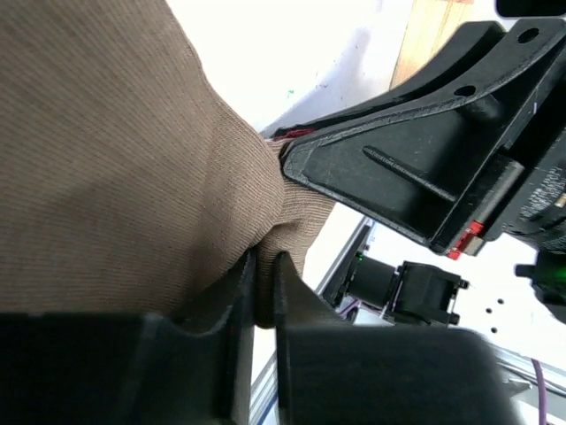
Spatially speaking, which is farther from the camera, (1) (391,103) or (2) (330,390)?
(1) (391,103)

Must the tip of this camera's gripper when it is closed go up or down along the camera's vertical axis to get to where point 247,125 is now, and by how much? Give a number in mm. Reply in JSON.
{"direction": "up", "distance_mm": 46}

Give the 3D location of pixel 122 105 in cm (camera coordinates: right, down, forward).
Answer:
(-3.2, -2.2, 7.0)

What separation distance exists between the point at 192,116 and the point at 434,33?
0.335 metres

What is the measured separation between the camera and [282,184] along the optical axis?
0.130m

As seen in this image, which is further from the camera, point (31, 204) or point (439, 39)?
point (439, 39)

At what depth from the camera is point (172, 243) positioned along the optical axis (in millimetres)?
98

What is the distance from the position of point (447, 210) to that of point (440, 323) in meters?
0.322

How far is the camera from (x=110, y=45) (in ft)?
0.218

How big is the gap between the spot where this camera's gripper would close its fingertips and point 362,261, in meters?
0.357

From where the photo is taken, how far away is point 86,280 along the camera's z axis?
0.247 ft

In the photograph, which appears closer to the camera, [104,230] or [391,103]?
[104,230]

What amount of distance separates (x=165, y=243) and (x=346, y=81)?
0.570 feet

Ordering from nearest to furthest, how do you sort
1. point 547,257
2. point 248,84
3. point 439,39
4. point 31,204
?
point 31,204 < point 248,84 < point 547,257 < point 439,39

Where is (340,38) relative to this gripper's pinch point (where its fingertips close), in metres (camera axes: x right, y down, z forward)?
(0.037, -0.113, 0.036)

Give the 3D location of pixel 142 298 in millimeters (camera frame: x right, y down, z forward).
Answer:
(-38, 23, 93)

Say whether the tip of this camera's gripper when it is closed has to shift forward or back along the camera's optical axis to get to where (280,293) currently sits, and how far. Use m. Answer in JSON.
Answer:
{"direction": "back", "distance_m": 0.055}

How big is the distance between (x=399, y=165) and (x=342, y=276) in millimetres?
330

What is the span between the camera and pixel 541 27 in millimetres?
131

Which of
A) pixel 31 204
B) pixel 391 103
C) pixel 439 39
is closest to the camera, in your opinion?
pixel 31 204

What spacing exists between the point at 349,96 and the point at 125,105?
0.645ft

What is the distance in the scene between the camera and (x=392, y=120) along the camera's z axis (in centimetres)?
13.3

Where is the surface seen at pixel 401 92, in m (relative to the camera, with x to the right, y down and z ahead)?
(0.053, -0.054, 0.153)

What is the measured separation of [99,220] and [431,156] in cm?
12.7

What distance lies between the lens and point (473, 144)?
0.474ft

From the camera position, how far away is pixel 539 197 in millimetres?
166

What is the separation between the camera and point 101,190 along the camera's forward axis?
0.072 metres
